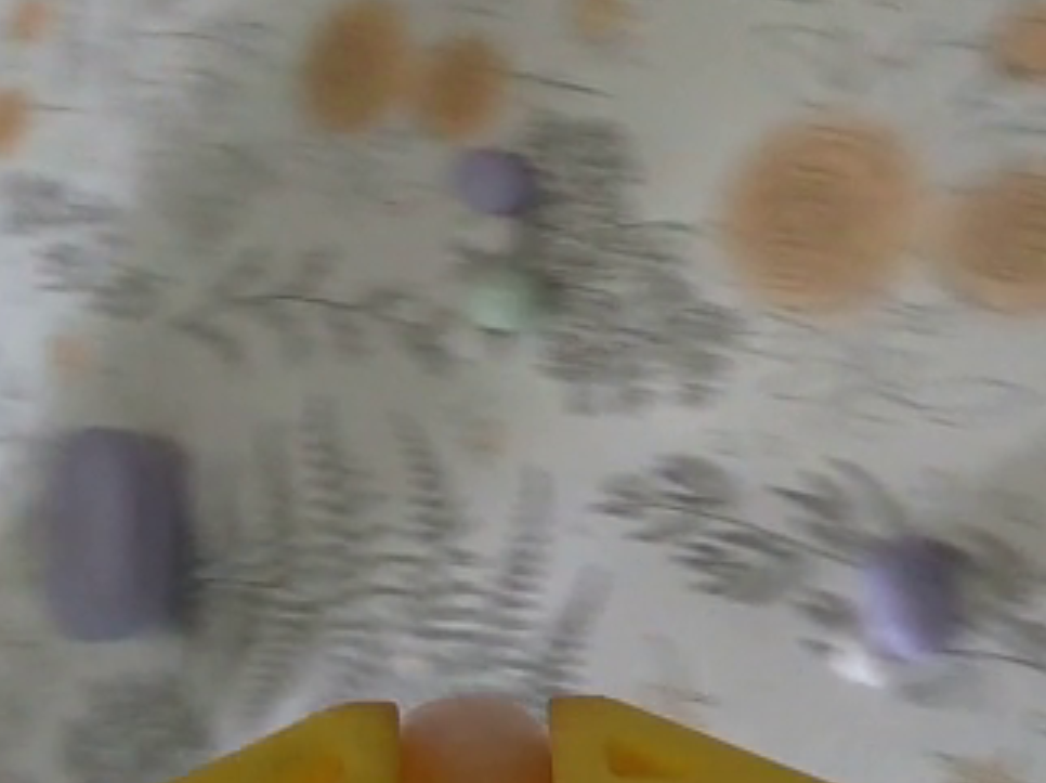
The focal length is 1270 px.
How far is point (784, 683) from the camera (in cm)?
24.5
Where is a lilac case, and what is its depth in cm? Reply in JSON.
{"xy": [108, 527], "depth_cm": 34.3}
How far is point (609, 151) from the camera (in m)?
0.295
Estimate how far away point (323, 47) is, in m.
0.363
